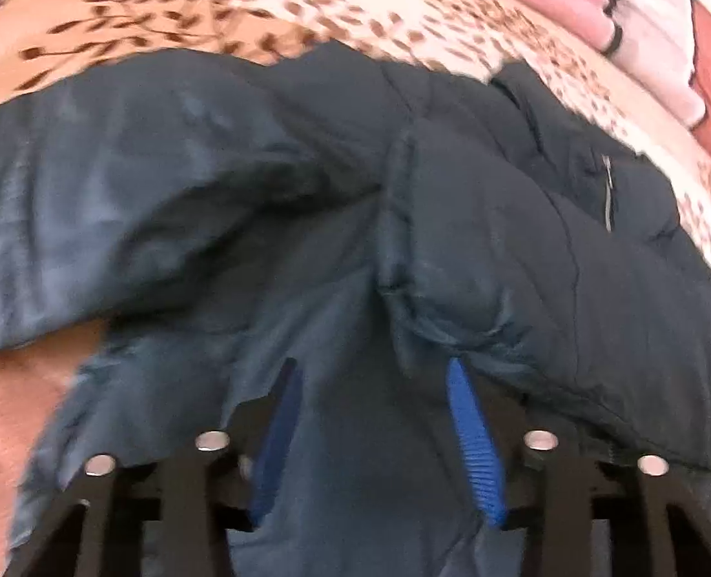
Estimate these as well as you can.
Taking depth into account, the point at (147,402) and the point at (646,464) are 14.5 centimeters apart.
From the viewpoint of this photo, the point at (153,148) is 14.2 centimeters away.
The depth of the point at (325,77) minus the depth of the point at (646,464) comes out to 15.8 centimeters.
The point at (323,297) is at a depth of 15.9 centimeters.
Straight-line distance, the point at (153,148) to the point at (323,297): 9.6 centimeters.
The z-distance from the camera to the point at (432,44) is 35.6 centimeters.
